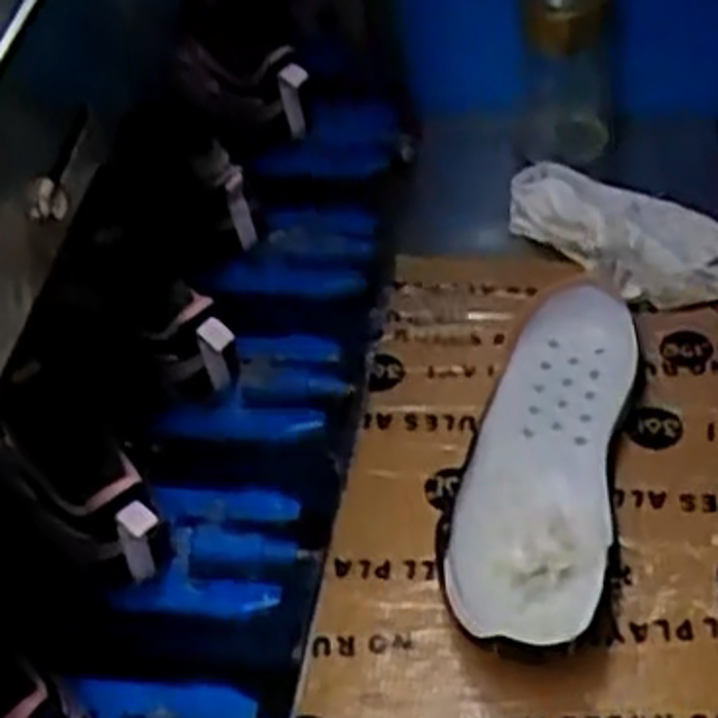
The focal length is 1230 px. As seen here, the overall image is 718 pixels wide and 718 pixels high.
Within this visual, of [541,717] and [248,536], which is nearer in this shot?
[541,717]

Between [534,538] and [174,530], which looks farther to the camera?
[174,530]

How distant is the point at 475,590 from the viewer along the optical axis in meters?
0.65

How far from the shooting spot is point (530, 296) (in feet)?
2.62

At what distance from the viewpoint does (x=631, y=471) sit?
0.71 m

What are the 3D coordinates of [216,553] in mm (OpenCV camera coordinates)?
(-88, 121, 762)

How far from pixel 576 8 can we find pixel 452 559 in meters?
0.36

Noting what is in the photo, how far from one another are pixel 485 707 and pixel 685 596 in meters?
0.13

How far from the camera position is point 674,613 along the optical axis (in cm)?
66.3

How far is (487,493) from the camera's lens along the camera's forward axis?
26.87 inches

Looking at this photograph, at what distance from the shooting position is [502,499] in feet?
2.23

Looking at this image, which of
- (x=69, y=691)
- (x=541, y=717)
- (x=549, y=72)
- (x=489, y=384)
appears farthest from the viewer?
(x=549, y=72)

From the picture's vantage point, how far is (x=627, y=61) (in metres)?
0.90

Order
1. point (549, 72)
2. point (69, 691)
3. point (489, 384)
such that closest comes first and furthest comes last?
point (69, 691) → point (489, 384) → point (549, 72)

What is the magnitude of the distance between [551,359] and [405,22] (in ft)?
1.06

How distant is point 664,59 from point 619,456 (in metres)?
0.38

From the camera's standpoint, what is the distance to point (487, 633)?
622 mm

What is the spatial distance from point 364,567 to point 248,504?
0.349 feet

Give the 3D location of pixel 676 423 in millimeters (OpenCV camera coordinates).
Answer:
(191, 39, 735)

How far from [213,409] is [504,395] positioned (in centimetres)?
20.4

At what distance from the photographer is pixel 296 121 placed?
92.2 centimetres

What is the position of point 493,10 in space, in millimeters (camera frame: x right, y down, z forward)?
(96, -249, 887)
